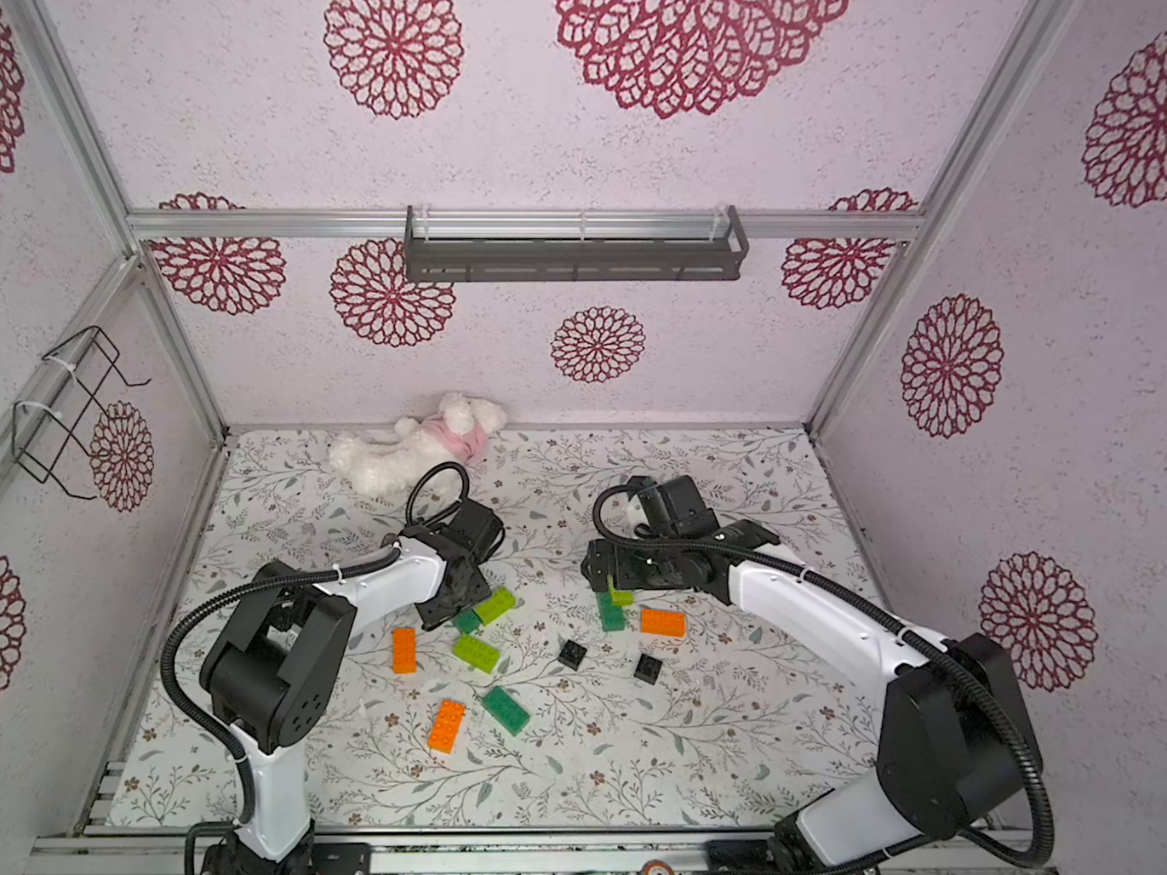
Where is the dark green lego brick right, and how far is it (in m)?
(613, 614), 0.967 m
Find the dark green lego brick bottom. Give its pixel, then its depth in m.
(505, 711), 0.871 m
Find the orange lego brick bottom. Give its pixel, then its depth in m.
(443, 734), 0.851 m
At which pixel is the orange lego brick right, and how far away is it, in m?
(655, 622), 0.959 m
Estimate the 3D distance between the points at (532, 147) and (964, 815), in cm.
87.0
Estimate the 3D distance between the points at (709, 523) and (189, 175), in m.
0.852
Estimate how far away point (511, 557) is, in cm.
105.0
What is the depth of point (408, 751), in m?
0.856
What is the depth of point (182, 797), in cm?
81.7
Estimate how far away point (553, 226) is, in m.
0.947
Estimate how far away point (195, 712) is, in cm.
51.1
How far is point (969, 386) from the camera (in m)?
0.899
